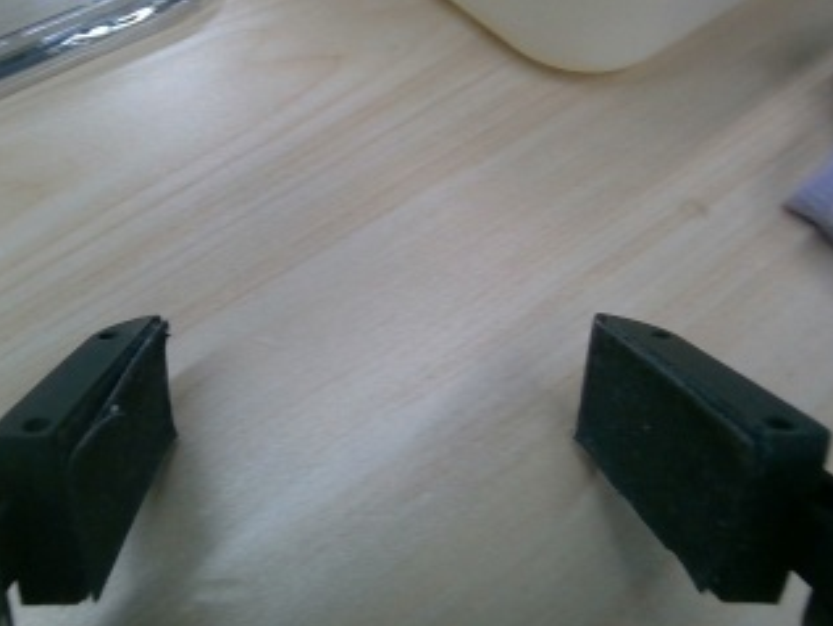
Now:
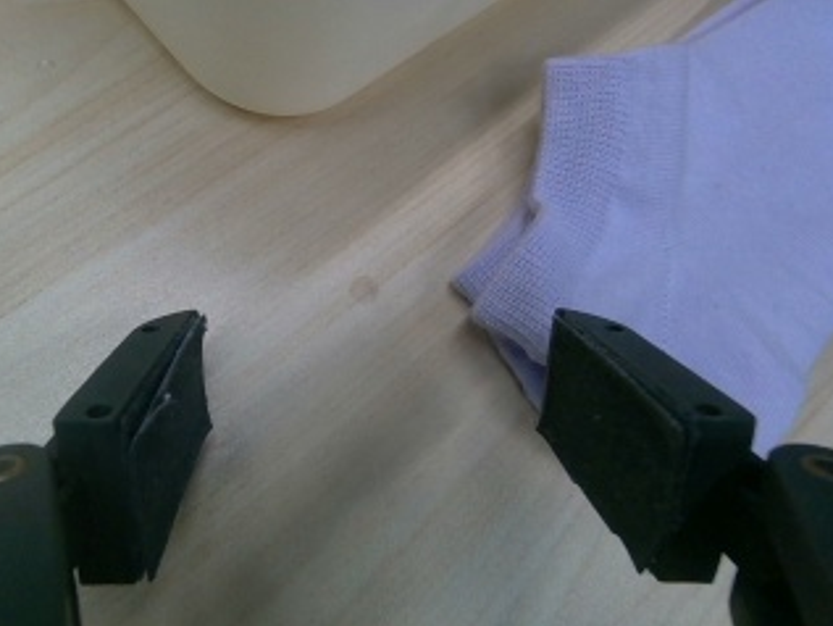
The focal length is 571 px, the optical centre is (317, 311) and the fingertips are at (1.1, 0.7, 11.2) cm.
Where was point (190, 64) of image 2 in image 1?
[509, 35]
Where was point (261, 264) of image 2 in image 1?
[592, 186]
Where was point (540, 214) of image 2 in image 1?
out of view
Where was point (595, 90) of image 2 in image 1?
out of view
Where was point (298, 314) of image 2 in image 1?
[633, 226]
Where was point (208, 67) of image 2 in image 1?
[525, 33]
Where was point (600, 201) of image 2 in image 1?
out of view
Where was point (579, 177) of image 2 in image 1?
out of view
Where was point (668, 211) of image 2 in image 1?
out of view
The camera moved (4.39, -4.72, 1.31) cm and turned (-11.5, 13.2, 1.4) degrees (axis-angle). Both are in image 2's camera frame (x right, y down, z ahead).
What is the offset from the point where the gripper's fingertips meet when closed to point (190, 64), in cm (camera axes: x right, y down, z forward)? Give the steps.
In image 1: (509, 35)
Lens distortion: small
With the camera's turn undone = (509, 35) rotated by (11.5, -13.2, -1.4) degrees = (377, -108)
Disparity in x = 377 - 190 = 187 px
Pixels from centre = 377 - 317 = 60 px
Depth = (focal length * move right - pixels from centre * move ahead) / disparity = (571 * 4.39 - 60 * 1.31) / 187 = (2506.69 - 78.6) / 187 = 2428.09 / 187 = 13.0 cm
Right of the camera = (x - centre x) * depth / focal length = (190 - 317) * 13.0 / 571 = -2.9 cm
Down from the camera = (y - centre y) * depth / focal length = (64 - 311) * 13.0 / 571 = -5.6 cm
From the fingertips = (right, down, depth) - fingertips = (-2.9, -5.6, 13.0) - (1.1, 0.7, 11.2) = (-4.0, -6.3, 1.8) cm
Is that point where the fingertips would close? no
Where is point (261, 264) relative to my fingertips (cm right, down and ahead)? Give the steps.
In image 1: (592, 186)
Lens distortion: small
With the camera's turn undone = (592, 186) rotated by (11.5, -13.2, -1.4) degrees = (451, 69)
Disparity in y = 69 - 264 = -195 px
Pixels from centre = 69 - 311 = -242 px
Depth = (focal length * move down - pixels from centre * move ahead) / disparity = (571 * (-4.72) - (-242) * 1.31) / (-195) = (-2695.12 - (-317.02)) / (-195) = -2378.1 / (-195) = 12.2 cm
Right of the camera = (x - centre x) * depth / focal length = (261 - 317) * 12.2 / 571 = -1.2 cm
Down from the camera = (y - centre y) * depth / focal length = (264 - 311) * 12.2 / 571 = -1.0 cm
From the fingertips = (right, down, depth) - fingertips = (-1.2, -1.0, 12.2) - (1.1, 0.7, 11.2) = (-2.3, -1.7, 1.0) cm
Is that point where the fingertips would close? maybe
